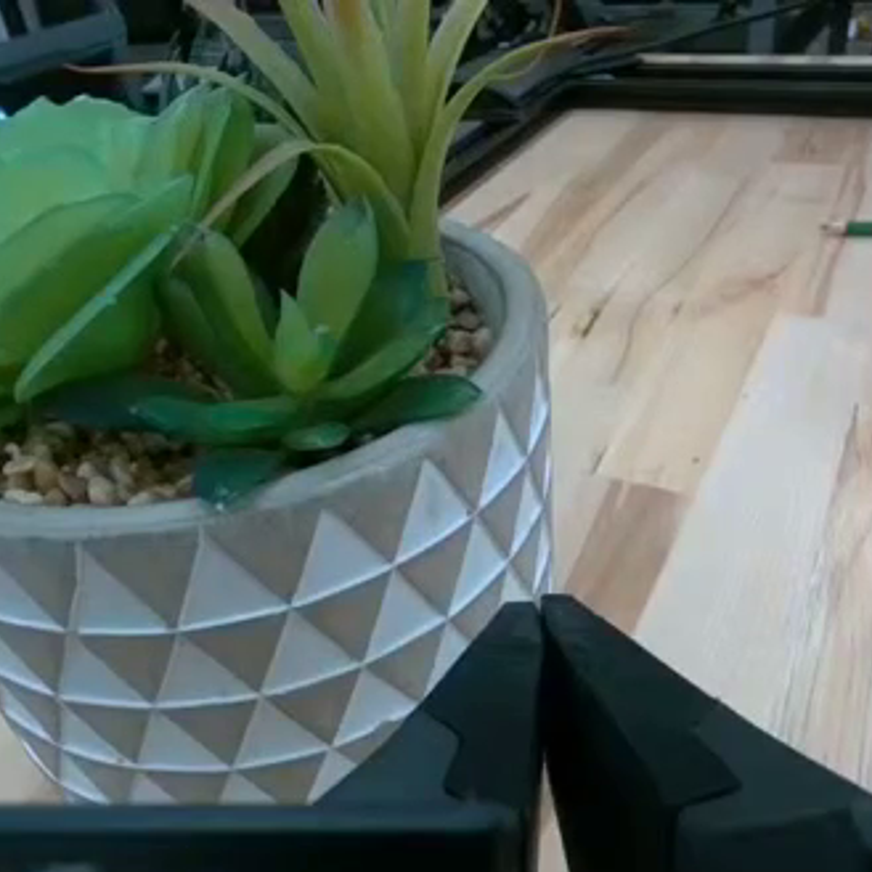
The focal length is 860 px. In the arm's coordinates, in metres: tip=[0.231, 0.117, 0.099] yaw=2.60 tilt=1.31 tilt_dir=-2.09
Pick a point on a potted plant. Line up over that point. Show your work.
Potted plant: at (189, 372)
Going straight down, the gripper lands: below the image
Error right in the image ≈ -0.053 m
Error up in the image ≈ 0.050 m
Image right, in the arm's axes = (cos(yaw), sin(yaw)) = (cos(2.60), sin(2.60)) = (-0.857, 0.516)
Image up, in the arm's axes = (-sin(yaw), cos(yaw)) = (-0.516, -0.857)
Move = error right × image right + error up × image up = -0.053 × (-0.857, 0.516) + 0.050 × (-0.516, -0.857) = (0.020, -0.070) m
Target = tip + move = (0.231, 0.117) + (0.020, -0.070) = (0.251, 0.047) m
Distance to move = √(0.020² + (-0.070)²) = 0.073 m
Lined up before the move (within 0.02 m)? 0.073 ≥ 0.02, so no
